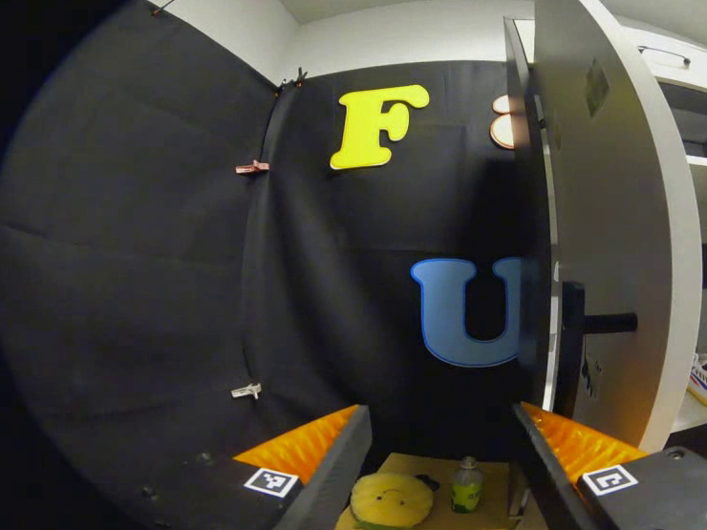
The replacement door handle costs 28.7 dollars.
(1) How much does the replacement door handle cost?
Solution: 28.7 dollars
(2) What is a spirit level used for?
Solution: A spirit level is used to check whether a surface is perfectly horizontal or vertical.
(3) Of the point at (x=611, y=469) and the point at (x=409, y=234), which has the smaller depth?
Solution: the point at (x=611, y=469)
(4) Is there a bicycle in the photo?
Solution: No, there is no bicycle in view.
(5) Please give distance of the point at (x=611, y=469) from the green bottle at pixel (x=466, y=487).
Solution: 0.615 m
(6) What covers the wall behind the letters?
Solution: The wall is covered with black fabric.
(7) Find the depth of the green bottle at pixel (x=466, y=487).
Solution: 0.441 m
(8) How far is the point at (x=460, y=433) from the point at (x=409, y=234)?
Solution: 0.661 m
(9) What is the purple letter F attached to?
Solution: The letter F is yellow, not purple, and it is on the black cloth.
